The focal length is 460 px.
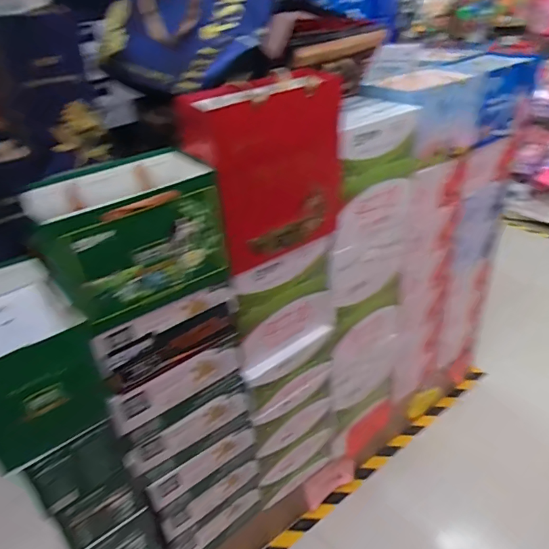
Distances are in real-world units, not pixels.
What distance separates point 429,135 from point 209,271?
0.676m

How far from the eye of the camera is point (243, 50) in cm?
94.7

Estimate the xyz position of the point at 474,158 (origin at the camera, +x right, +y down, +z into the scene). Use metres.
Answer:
(0.569, -0.330, 1.318)

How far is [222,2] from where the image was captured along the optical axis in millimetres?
928

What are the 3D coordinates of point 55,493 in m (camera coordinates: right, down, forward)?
(-0.372, 0.372, 0.786)

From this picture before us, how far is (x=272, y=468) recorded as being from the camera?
4.140 feet

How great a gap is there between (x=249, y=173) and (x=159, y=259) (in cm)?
22.0

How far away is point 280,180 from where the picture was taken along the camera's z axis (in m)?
0.848

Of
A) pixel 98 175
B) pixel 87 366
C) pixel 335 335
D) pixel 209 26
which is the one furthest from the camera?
pixel 335 335

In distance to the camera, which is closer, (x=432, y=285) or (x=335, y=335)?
(x=335, y=335)

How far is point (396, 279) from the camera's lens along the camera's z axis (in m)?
1.271

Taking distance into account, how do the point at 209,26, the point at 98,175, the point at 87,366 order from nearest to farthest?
the point at 87,366 → the point at 98,175 → the point at 209,26

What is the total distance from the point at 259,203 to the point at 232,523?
91.5 centimetres

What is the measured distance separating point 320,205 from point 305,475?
88.1 centimetres

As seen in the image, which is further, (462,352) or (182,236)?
(462,352)

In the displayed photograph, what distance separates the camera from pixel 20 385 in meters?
0.670

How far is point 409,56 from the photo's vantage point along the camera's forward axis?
142.3 cm

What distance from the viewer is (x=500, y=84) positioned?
1226 millimetres

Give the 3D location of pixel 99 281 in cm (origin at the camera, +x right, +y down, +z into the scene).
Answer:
(-27.4, 1.1, 72.4)

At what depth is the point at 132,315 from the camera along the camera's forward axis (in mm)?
783

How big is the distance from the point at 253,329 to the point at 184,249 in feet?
0.898

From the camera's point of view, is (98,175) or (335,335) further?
(335,335)

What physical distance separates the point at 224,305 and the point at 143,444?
319 millimetres
